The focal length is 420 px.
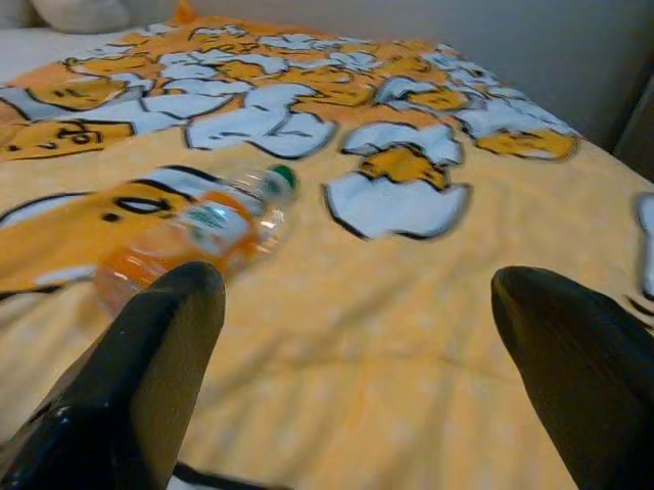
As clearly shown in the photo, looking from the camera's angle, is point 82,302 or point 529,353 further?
point 82,302

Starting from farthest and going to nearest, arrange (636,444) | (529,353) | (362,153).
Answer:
1. (362,153)
2. (529,353)
3. (636,444)

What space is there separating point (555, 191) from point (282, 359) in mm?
311

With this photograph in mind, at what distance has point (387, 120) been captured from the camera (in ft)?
1.712

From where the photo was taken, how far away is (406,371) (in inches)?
8.94

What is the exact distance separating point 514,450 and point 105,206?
1.021 ft

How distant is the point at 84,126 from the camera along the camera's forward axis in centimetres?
47.4

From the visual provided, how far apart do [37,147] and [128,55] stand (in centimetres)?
49.3

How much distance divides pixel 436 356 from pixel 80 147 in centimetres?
40.6

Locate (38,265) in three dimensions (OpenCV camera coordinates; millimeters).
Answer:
(-185, 15, 264)

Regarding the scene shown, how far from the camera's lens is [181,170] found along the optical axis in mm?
353

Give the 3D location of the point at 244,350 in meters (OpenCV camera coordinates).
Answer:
(-0.045, 0.059, 0.225)

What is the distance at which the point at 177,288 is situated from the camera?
0.079 metres

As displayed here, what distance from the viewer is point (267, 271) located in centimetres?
27.6

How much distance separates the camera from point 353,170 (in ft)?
1.317

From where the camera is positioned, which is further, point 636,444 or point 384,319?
point 384,319

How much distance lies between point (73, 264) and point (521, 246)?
31.7 centimetres

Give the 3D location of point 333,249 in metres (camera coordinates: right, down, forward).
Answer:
(0.004, 0.005, 0.300)

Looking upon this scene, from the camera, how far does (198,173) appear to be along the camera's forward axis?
362 millimetres

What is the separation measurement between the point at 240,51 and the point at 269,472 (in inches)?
35.06

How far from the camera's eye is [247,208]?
311 mm

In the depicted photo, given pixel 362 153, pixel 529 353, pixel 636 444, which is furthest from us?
pixel 362 153

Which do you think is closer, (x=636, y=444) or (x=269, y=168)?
(x=636, y=444)
